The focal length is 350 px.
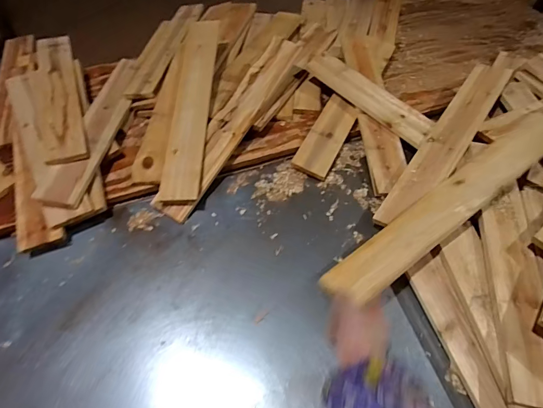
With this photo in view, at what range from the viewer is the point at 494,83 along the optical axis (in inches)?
29.99

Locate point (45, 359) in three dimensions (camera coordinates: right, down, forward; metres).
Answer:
(-0.365, 0.252, 0.565)

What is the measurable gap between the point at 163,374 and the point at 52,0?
1071mm

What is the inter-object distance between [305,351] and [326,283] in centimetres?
11.7

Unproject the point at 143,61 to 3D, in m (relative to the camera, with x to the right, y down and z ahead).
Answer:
(-0.314, -0.348, 0.856)

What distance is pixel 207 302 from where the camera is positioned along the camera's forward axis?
61.7 cm

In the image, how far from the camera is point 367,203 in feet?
2.35

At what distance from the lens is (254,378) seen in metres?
0.55

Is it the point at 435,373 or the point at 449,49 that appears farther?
the point at 449,49

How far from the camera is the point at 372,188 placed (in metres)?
0.73

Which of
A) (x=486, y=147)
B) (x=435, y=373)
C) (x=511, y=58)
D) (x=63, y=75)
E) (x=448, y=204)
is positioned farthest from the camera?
(x=511, y=58)

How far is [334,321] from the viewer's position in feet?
1.69

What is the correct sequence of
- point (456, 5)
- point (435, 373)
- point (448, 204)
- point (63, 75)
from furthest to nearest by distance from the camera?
point (456, 5) > point (63, 75) > point (448, 204) > point (435, 373)

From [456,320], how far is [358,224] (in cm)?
23.4

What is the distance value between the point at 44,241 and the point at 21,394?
25.0cm

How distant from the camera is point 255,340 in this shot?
585 millimetres

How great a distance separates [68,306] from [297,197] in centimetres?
46.7

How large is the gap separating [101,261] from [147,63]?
1.608ft

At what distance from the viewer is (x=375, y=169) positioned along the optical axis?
734mm

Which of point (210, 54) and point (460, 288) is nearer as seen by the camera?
point (460, 288)

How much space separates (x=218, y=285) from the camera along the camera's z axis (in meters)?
0.63

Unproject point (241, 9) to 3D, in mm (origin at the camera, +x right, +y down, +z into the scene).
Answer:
(-88, -568, 1023)

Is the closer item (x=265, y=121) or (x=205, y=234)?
(x=205, y=234)
